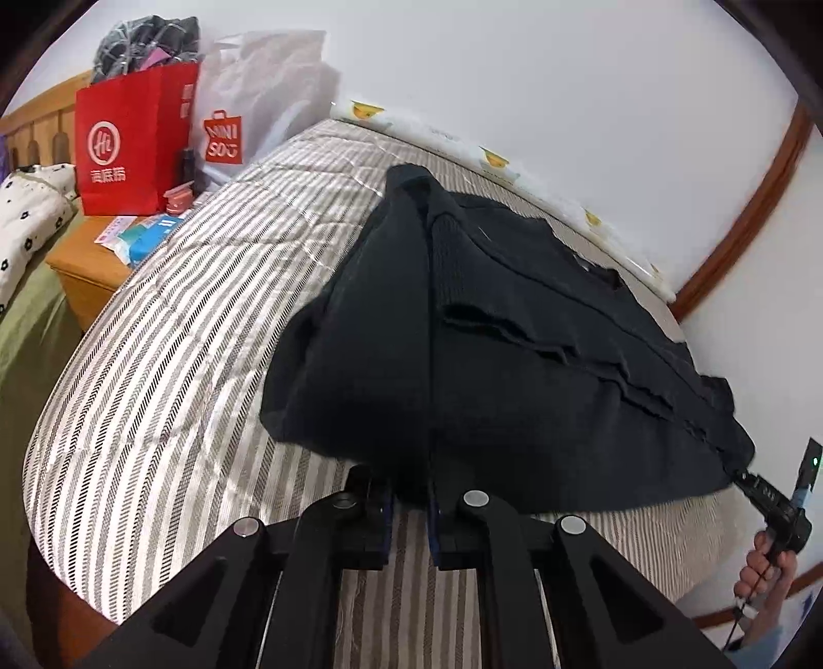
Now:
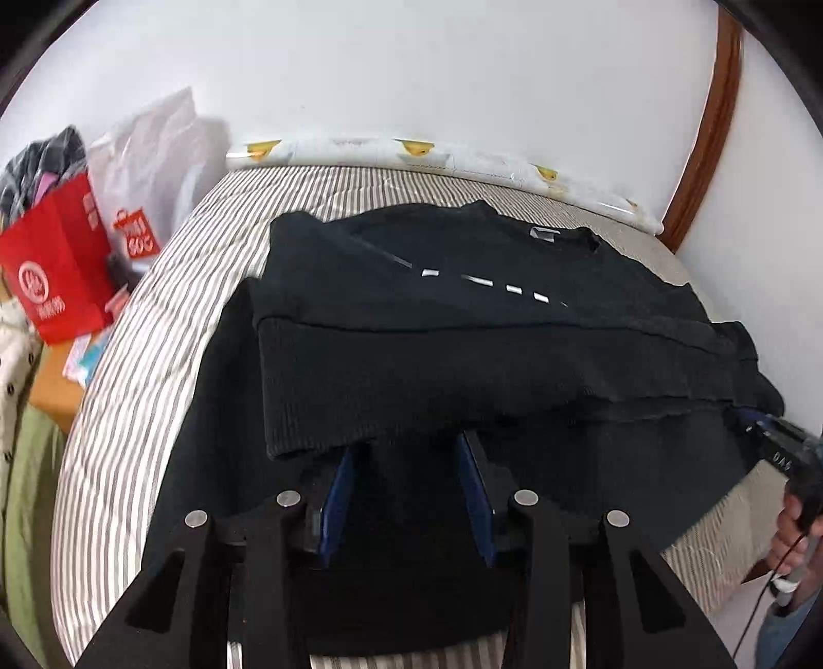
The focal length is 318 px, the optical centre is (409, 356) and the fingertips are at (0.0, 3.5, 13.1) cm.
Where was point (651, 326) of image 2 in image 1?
[658, 346]
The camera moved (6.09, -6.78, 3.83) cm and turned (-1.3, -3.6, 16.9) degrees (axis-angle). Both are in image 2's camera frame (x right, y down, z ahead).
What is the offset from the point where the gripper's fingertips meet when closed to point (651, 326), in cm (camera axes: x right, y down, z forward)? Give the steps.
In image 1: (658, 346)
Lens distortion: too large to triangulate
Depth ~ 19.6 cm
Right of the camera ~ 19.1 cm
Down from the camera ~ -2.3 cm
Offset = (right, down, depth) - fingertips = (19.1, -2.3, 19.6) - (0.0, 3.5, 13.1) = (19.1, -5.8, 6.5) cm
Between the fingers? no
